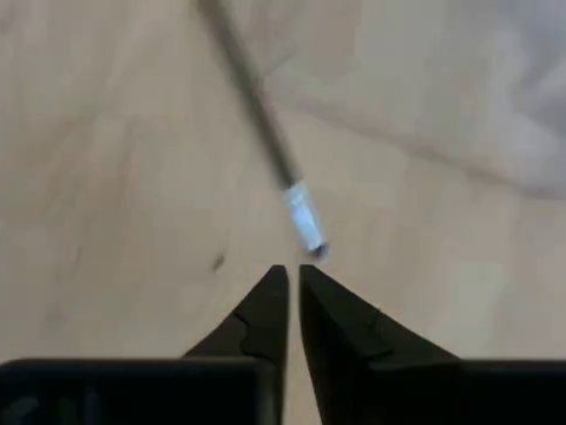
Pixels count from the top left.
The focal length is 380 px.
measured depth of the surface at x=90, y=234 (m): 0.132
measured depth of the surface at x=289, y=405 (m): 0.175
measured depth of the surface at x=152, y=59 (m): 0.136
measured depth of the surface at x=526, y=228 (m): 0.236
measured depth of the surface at x=318, y=151 (m): 0.170
measured depth of the surface at x=216, y=77 (m): 0.147
